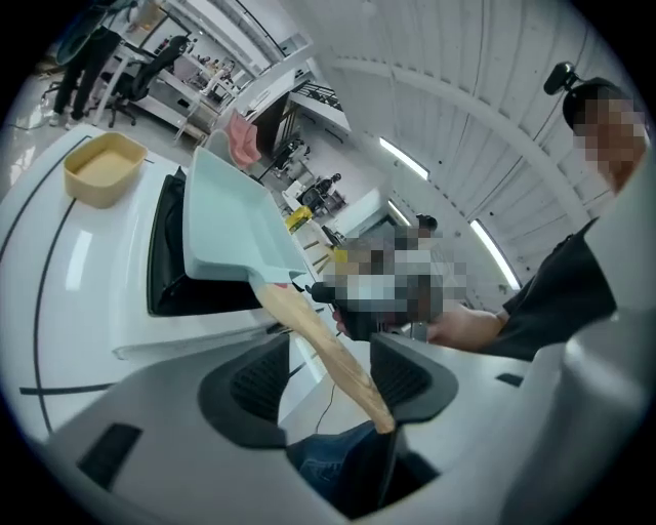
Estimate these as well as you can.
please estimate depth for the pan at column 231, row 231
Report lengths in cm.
It's roughly 19.4 centimetres from the lens.
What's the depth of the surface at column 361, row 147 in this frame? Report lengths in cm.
Approximately 391.0 centimetres.
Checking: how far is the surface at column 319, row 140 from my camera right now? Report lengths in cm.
Its depth is about 428.6 centimetres.
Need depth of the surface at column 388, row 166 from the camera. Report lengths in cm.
I'd estimate 366.0 centimetres.
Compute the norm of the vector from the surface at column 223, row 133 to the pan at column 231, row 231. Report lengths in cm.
Best guess: 104.7 centimetres.
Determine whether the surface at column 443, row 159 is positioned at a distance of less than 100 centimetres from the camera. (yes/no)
no
